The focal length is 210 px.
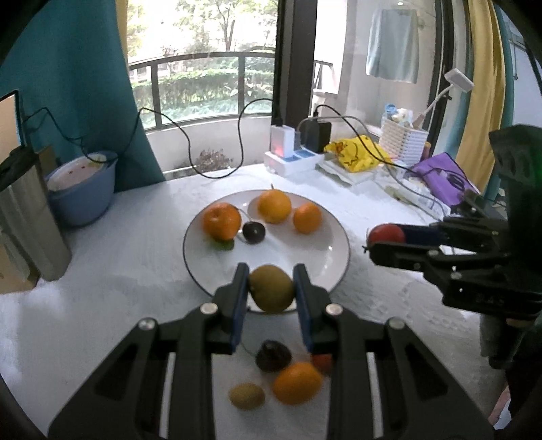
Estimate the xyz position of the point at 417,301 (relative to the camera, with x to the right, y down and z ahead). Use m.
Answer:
(0.170, 0.095, 0.179)

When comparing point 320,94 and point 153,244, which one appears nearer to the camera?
point 153,244

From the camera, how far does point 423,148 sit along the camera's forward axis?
0.398 meters

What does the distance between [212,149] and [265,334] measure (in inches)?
69.18

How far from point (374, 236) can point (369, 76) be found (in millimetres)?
2090

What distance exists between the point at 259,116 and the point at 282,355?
1.912m

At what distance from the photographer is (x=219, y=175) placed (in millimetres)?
372

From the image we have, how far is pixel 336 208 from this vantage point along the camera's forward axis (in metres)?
0.307

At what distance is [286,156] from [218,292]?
0.331 meters

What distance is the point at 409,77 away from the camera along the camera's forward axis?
0.968 meters

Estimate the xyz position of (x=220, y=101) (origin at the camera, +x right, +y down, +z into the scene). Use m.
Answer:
(-0.440, -1.045, 1.595)

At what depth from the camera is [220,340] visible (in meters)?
0.066

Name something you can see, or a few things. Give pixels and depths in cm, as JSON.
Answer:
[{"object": "dark plum", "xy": [253, 232], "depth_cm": 22.3}, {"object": "small green fruit", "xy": [246, 396], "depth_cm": 10.3}, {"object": "white plate", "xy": [334, 250], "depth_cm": 21.8}, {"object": "dark fruit", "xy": [273, 355], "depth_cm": 12.7}, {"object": "yellow-green fruit", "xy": [271, 288], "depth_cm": 10.2}]

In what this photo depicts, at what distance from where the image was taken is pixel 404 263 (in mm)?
112

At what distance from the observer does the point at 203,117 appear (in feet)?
5.264

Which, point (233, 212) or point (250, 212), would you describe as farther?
point (250, 212)

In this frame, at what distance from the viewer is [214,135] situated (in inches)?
64.22
